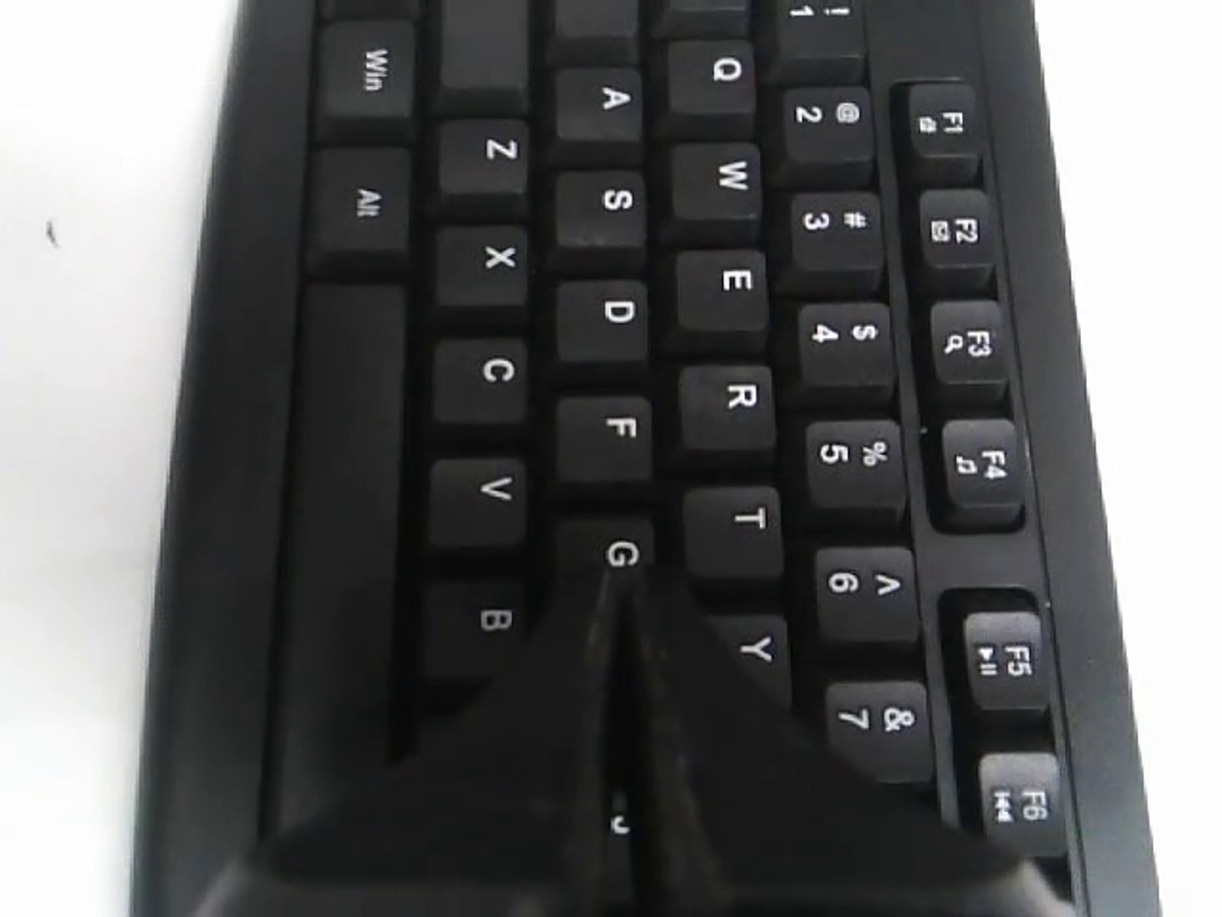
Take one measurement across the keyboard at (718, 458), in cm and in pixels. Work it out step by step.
Real span ≈ 14.3 cm
Endpoints: (174, 458), (1093, 458)
Span in pixels = 1093 - 174 = 919 px
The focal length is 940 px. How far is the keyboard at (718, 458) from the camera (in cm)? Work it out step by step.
Depth = focal length * real span / span in pixels = 940 * 14.3 / 919 = 14.6 cm
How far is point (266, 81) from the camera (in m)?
0.162
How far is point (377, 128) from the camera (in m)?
0.157
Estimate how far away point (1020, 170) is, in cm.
15.6
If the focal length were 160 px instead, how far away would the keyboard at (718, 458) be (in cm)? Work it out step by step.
Depth = focal length * real span / span in pixels = 160 * 14.3 / 919 = 2.5 cm
